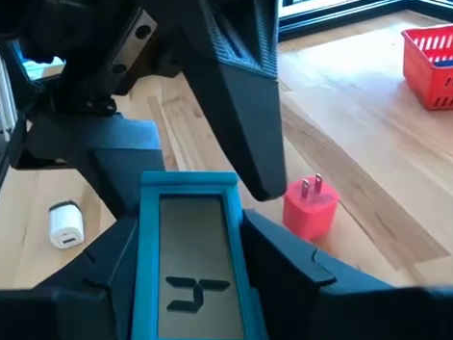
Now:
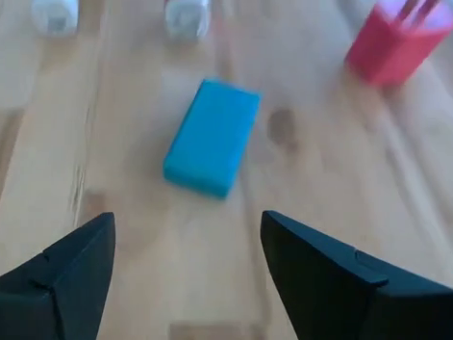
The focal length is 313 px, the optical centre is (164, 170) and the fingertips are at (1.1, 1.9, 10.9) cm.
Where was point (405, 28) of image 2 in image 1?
[307, 207]
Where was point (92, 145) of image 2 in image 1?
out of view
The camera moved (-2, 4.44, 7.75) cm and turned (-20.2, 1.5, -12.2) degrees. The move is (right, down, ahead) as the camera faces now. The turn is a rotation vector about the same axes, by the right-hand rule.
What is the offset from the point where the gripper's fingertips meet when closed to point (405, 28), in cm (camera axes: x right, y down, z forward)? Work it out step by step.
In image 1: (307, 207)
Lens distortion: small
Corrected for the turn = (307, 207) rotated by (20.2, -1.5, 12.2) degrees = (299, 125)
Disparity in x = 299 - 405 = -106 px
Pixels from centre = 299 - 164 = 135 px
Depth = (focal length · move right - pixels from centre · move ahead) / disparity = (313 · (-2) - 135 · 7.75) / (-106) = (-626 - 1046.25) / (-106) = -1672.25 / (-106) = 15.8 cm
Right of the camera ≈ 12.3 cm
Down from the camera ≈ -7.3 cm
From the fingertips = (right, down, depth) - fingertips = (12.3, -7.3, 15.8) - (1.1, 1.9, 10.9) = (11.2, -9.2, 4.9) cm
Between the fingers? no
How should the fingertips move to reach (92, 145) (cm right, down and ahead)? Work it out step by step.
In image 1: out of view, so can't triangulate
Depth ≈ 17.8 cm
Right of the camera = (x - centre x) · depth / focal length = (92 - 164) · 17.8 / 313 = -4.1 cm
Down from the camera = (y - centre y) · depth / focal length = (145 - 170) · 17.8 / 313 = -1.4 cm
From the fingertips = (right, down, depth) - fingertips = (-4.1, -1.4, 17.8) - (1.1, 1.9, 10.9) = (-5.2, -3.3, 6.9) cm
Between the fingers? no
